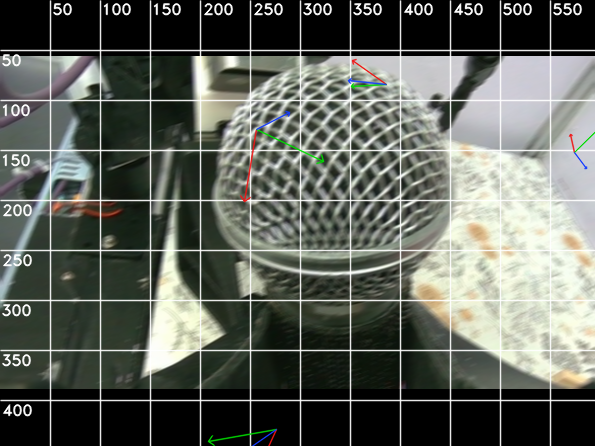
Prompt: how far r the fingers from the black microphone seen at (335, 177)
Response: About 3.1 inches from the black microphone seen at (335, 177).

